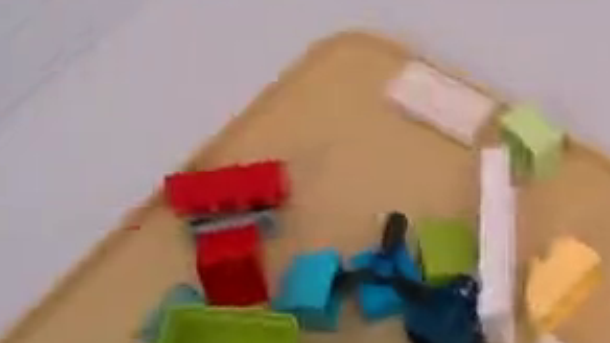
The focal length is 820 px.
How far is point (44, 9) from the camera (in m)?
0.524
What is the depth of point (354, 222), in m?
0.464
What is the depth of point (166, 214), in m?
0.475
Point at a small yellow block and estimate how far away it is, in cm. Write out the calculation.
Location: (560, 279)
Edges: (526, 312), (590, 248)
Size in the image = sqrt((590 - 526)^2 + (312 - 248)^2) = 91 px
True size ≈ 4.7 cm
Depth = focal length * true size / size in the image = 820 * 4.7 / 91 = 42.4 cm
